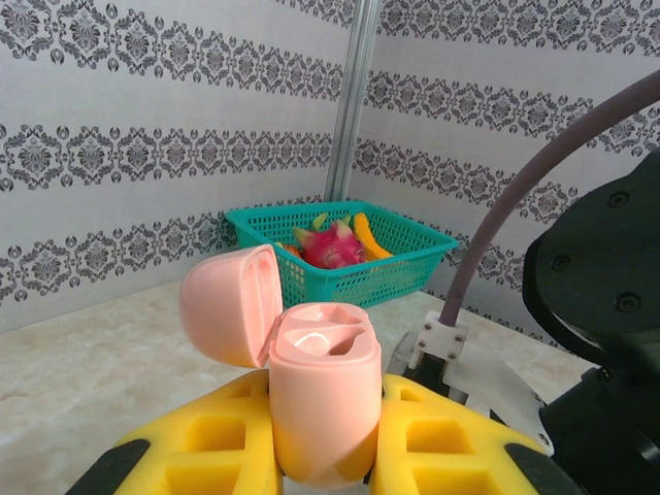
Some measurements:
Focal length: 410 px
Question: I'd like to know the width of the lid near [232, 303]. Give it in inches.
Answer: 1 inch.

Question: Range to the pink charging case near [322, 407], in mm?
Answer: 66 millimetres.

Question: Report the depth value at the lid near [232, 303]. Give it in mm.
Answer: 84 millimetres.

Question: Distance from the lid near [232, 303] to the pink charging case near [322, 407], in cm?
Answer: 3 centimetres.

